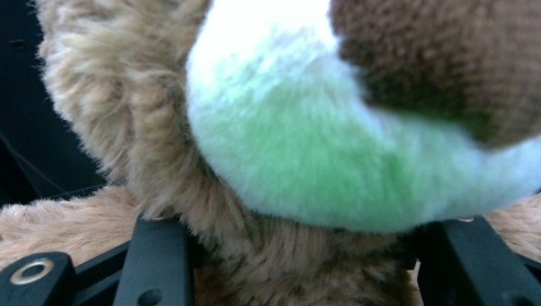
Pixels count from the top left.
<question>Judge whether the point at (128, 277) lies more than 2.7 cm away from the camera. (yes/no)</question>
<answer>yes</answer>
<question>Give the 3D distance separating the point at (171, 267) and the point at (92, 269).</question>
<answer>about 2.2 cm</answer>
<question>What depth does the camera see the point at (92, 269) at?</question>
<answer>about 6.5 cm</answer>
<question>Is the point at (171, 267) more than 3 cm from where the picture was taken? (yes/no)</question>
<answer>yes</answer>
